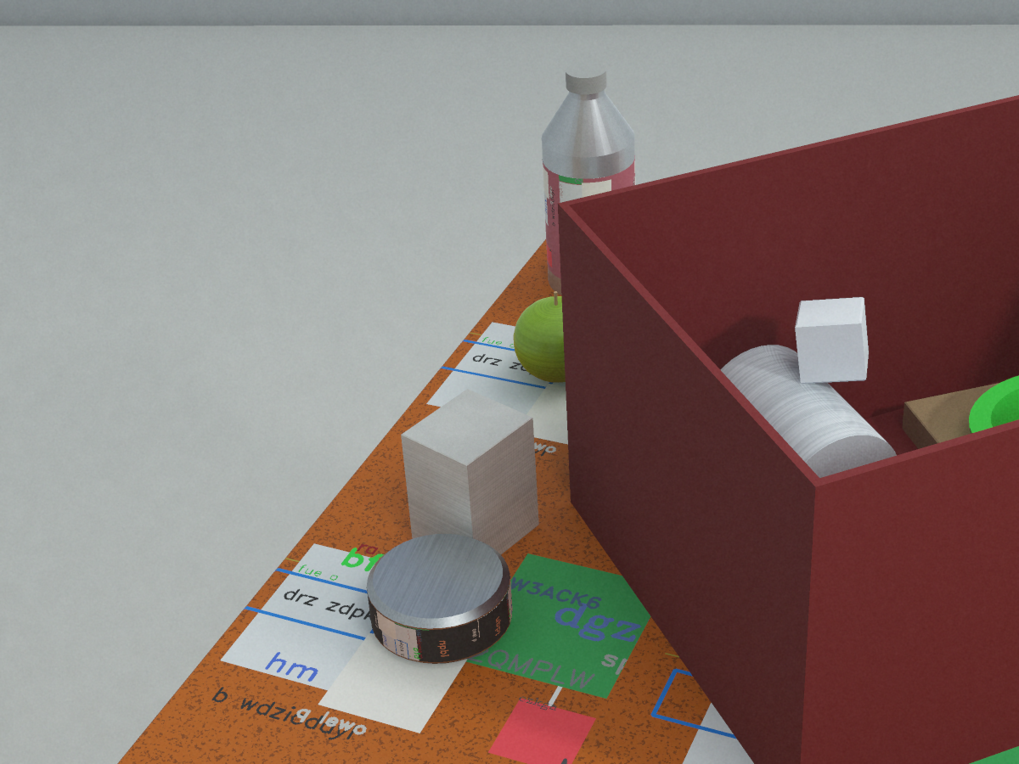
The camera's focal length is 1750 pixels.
Q: I want to know how far the block located at (472,472) is from the camera.
a) 1.560 m b) 1.047 m
A: b)
Q: How far into the scene is the can located at (440,598), counting from the camera?
a) 2.158 m b) 1.018 m
A: b)
Q: What's the z-distance of the surface at (377,563) from the camera?
a) 1.049 m b) 1.759 m
A: a)
Q: What's the distance between the cube located at (832,340) and the can located at (440,598)?
a) 0.128 m b) 0.277 m
A: b)
Q: What's the distance to the surface at (558,273) from the camera position?
a) 1.351 m b) 1.899 m c) 2.671 m d) 0.960 m
A: a)
Q: The surface at (244,222) nearer to the lens than the cube located at (832,340)?
a) No b) Yes
A: a)
Q: What's the 3D distance the block located at (472,472) to the surface at (1018,667)?
a) 0.581 m b) 0.331 m c) 0.189 m
A: b)
Q: Guess how far the surface at (240,497) is from the lens.
a) 2.533 m b) 3.651 m
A: a)
